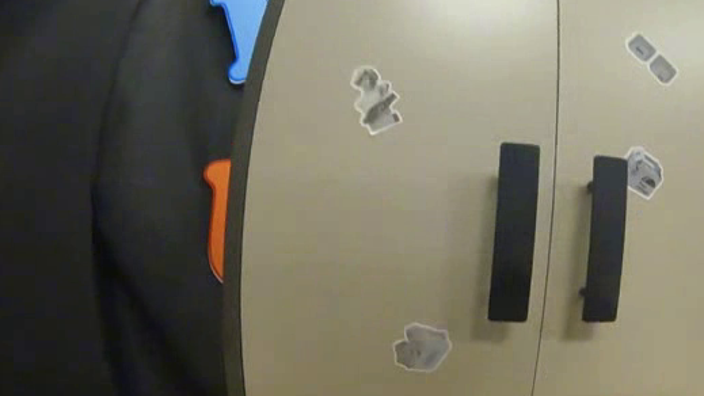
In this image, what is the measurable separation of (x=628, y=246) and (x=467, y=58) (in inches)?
8.29

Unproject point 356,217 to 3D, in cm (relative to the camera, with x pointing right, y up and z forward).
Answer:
(0.3, -1.6, 31.2)

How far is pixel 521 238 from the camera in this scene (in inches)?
11.02

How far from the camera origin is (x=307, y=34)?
327mm

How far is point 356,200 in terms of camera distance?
31.3 cm

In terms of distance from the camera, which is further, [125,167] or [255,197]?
[125,167]

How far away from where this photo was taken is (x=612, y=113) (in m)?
0.295

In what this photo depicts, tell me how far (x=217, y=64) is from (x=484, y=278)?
0.875 meters

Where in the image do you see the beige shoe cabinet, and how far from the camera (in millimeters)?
(403, 208), 309 millimeters

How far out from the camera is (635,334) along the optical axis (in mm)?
277

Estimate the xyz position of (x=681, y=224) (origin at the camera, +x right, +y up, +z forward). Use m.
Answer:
(0.267, -0.022, 0.279)

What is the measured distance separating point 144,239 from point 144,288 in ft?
0.396

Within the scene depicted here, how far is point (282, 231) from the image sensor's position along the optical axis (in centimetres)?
31.7

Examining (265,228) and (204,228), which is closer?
(265,228)

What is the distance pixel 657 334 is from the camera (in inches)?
10.79

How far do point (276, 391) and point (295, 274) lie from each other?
4.28 inches

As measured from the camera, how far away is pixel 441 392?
0.964 ft
